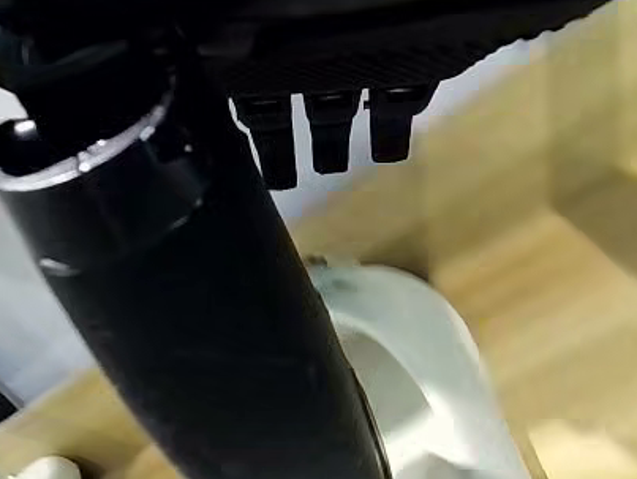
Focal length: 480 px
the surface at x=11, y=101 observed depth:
35.4 cm
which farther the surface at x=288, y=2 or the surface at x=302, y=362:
The surface at x=302, y=362
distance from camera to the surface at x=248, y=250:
6.1 cm
